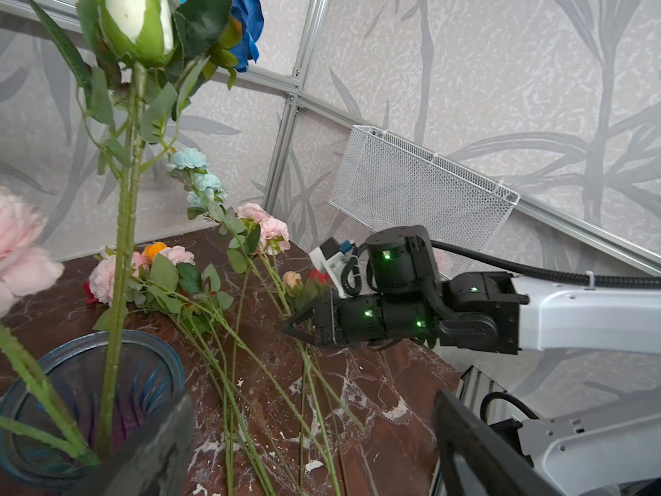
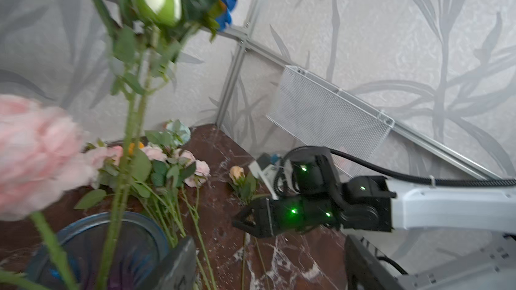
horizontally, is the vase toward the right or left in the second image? Left
